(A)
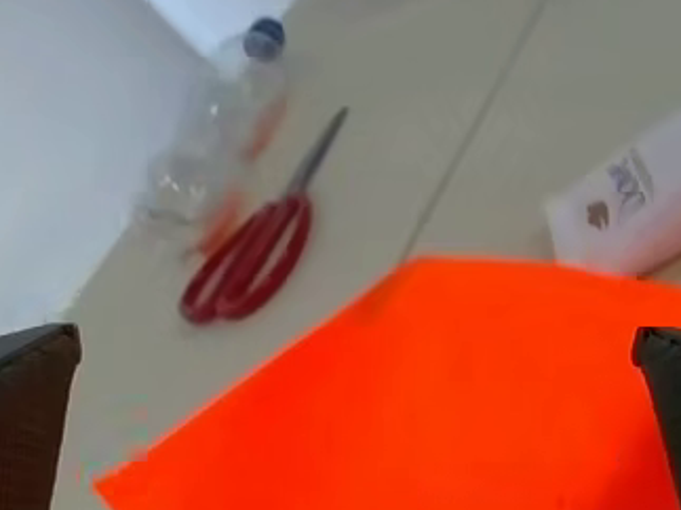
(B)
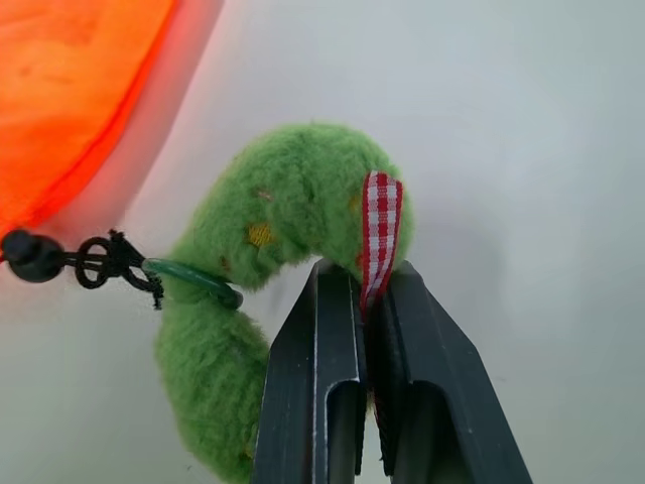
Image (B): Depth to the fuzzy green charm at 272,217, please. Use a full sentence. The z-distance from the camera to the fuzzy green charm at 272,217 is 0.081 metres.
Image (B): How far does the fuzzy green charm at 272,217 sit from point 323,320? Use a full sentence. distance from point 323,320 to the fuzzy green charm at 272,217 is roughly 0.023 metres
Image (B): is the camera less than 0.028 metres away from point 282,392 No
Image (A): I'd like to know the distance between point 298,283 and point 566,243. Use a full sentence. The distance separating point 298,283 and point 566,243 is roughly 0.164 metres.
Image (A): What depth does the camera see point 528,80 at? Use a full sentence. Measured from the camera, point 528,80 is 0.384 metres away.
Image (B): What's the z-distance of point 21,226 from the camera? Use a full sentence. Point 21,226 is at a depth of 0.157 metres.
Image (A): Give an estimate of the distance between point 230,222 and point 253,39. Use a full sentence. The segment joining point 230,222 and point 253,39 has a length of 0.210 metres.
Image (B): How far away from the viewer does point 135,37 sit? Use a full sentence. Point 135,37 is at a depth of 0.188 metres.
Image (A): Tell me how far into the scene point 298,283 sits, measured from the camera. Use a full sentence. The depth of point 298,283 is 0.408 metres.
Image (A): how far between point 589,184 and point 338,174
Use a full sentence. The 3D distance between point 589,184 and point 338,174 comes to 0.205 metres.
